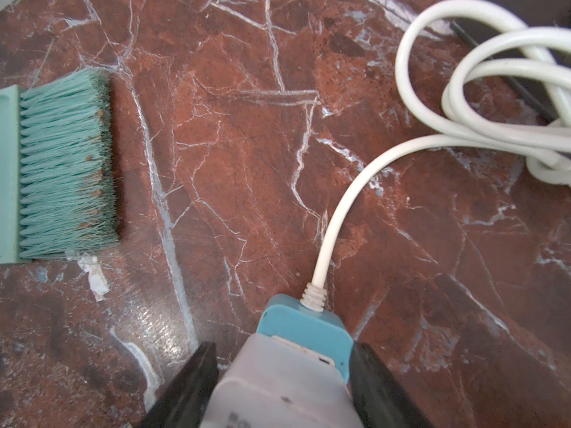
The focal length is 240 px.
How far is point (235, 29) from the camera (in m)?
0.182
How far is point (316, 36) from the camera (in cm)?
17.8
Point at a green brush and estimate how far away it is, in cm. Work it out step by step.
Location: (31, 199)
Edge pixels: (24, 91), (34, 258)
Size in pixels = sqrt((34 - 24)^2 + (258 - 91)^2) = 167 px
Real size: about 11.4 cm
Depth = focal length * real size / size in pixels = 240 * 11.4 / 167 = 16.4 cm
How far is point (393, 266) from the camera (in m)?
0.151
